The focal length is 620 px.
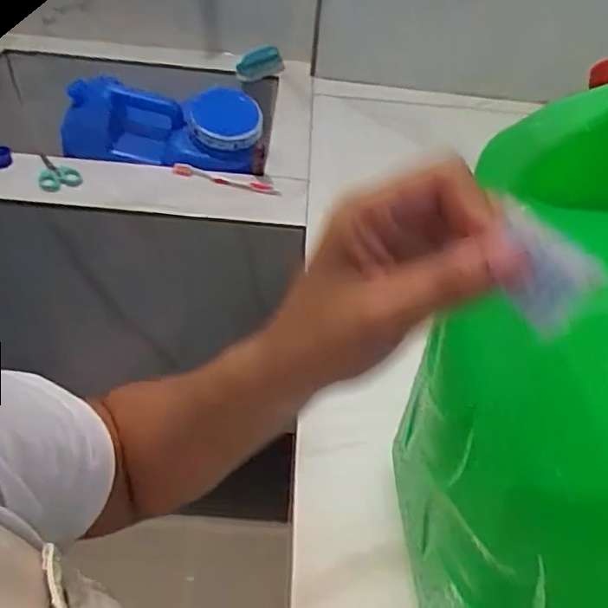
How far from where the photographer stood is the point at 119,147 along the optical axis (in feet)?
3.435

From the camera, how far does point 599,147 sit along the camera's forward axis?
1.141ft

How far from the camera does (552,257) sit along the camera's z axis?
19.9 cm

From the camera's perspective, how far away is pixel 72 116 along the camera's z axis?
40.42 inches

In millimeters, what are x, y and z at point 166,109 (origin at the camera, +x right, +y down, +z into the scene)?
(-224, -317, 1014)

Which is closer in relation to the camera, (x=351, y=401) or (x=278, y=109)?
(x=351, y=401)

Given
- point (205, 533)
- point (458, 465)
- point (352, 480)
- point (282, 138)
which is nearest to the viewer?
point (458, 465)

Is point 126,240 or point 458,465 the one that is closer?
point 458,465

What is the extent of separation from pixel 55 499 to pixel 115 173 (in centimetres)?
77.0

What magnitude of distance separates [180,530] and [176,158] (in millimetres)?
871

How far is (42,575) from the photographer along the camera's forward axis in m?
0.263

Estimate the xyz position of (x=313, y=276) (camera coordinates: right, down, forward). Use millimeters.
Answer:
(4, -10, 230)

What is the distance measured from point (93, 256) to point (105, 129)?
8.56 inches

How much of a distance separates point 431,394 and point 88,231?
2.274 ft

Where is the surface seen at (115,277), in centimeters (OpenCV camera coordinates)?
(-31.2, -4.4, 102.8)

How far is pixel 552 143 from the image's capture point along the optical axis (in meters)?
0.362

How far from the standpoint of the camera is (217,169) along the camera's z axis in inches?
40.41

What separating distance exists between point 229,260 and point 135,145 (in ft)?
0.844

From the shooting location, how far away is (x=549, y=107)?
1.190ft

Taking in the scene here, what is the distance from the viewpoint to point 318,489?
0.626 meters

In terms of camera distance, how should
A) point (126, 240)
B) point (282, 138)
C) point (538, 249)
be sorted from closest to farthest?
1. point (538, 249)
2. point (126, 240)
3. point (282, 138)

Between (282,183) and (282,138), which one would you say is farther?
(282,138)

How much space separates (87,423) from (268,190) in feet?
2.240
